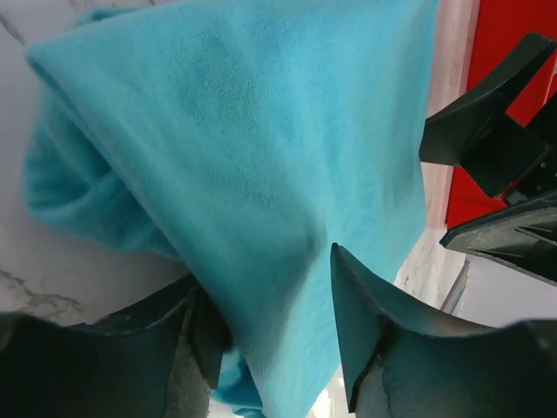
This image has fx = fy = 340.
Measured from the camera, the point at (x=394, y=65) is 167 mm away.
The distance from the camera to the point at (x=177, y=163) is 90 mm.
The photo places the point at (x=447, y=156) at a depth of 261 mm.
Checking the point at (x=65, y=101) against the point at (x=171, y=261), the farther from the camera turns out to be the point at (x=171, y=261).
